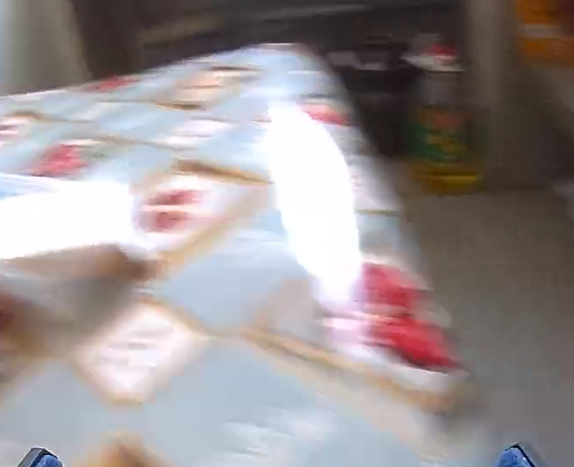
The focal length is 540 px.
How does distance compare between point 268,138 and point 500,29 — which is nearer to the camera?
point 268,138

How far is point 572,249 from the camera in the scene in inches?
39.59

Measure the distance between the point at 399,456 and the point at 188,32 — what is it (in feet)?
5.451

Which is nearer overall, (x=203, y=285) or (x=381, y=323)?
(x=381, y=323)

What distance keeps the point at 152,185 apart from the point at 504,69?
2.840 ft

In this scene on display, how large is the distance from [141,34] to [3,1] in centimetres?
71.5

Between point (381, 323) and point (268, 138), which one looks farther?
point (268, 138)

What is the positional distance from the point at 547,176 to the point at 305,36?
79.1cm

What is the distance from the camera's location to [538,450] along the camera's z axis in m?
0.660

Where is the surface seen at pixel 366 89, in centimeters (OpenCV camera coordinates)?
(19.2, -35.4, 126.3)

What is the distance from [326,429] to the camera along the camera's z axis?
216 millimetres

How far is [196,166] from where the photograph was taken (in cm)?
45.6

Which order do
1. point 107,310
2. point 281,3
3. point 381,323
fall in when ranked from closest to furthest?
point 381,323 → point 107,310 → point 281,3

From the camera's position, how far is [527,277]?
37.62 inches

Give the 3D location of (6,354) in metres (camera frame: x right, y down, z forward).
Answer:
(-0.175, 0.070, 0.293)

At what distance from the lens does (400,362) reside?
9.64 inches

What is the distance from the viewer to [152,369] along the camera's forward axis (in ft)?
0.876

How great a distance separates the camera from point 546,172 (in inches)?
45.55

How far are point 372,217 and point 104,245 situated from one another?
0.575 feet

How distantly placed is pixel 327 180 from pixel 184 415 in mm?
214

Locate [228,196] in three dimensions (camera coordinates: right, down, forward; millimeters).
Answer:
(-43, -28, 399)

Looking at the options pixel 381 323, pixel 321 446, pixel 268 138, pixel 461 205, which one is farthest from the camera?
pixel 461 205

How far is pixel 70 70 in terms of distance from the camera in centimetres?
124.7
